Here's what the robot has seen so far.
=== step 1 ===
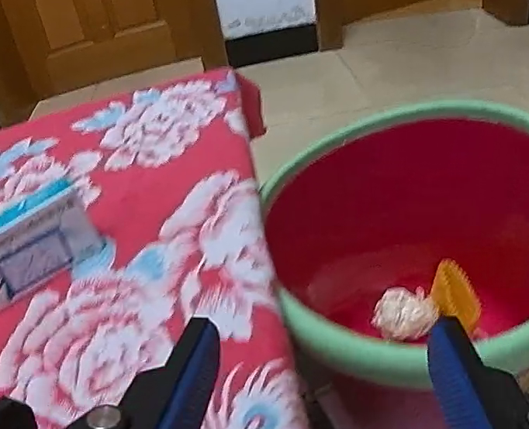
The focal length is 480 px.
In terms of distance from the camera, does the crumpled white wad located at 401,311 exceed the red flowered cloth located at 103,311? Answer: yes
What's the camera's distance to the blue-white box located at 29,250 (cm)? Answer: about 26.0 cm
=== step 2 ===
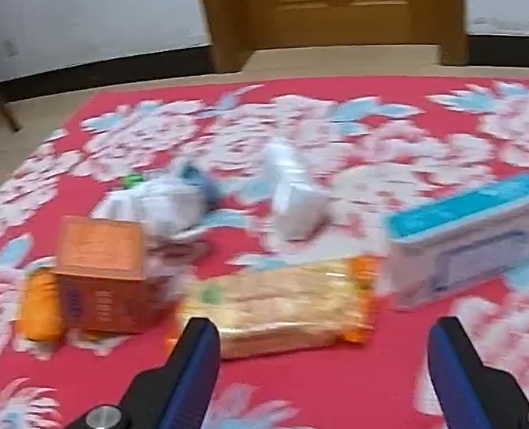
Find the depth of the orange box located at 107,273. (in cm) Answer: about 22.2 cm
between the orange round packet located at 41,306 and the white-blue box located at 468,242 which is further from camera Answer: the orange round packet
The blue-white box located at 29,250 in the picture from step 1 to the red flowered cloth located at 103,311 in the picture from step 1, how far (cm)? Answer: about 6.1 cm
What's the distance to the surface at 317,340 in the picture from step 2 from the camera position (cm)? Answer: about 21.5 cm
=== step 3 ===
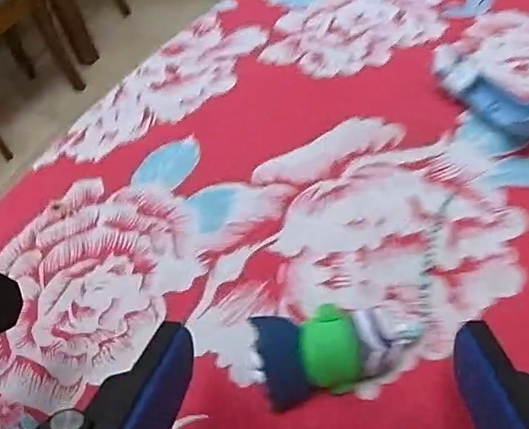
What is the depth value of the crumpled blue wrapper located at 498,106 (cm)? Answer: about 19.0 cm
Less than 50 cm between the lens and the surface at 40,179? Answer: yes
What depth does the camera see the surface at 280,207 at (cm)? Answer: about 19.4 cm
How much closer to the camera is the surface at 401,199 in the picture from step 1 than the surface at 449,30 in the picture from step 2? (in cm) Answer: 107.7 cm
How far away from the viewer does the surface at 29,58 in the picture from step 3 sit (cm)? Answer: about 178.3 cm
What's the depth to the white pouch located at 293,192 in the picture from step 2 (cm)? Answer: about 27.0 cm
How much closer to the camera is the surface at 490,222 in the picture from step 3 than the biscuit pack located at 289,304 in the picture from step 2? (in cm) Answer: 5.5 cm
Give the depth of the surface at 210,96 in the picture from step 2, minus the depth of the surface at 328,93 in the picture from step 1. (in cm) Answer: -103.5 cm
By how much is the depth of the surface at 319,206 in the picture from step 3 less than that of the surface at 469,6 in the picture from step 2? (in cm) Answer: 123.2 cm
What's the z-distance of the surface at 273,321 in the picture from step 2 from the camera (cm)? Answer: about 21.5 cm
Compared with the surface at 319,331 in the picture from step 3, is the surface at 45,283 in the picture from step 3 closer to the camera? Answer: no
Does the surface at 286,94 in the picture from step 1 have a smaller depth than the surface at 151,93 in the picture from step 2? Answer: no
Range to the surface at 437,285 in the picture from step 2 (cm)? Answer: about 22.0 cm
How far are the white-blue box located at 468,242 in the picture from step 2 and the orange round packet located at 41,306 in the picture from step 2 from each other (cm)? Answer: about 22.9 cm
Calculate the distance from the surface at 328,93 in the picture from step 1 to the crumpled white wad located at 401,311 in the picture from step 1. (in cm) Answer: about 114.1 cm
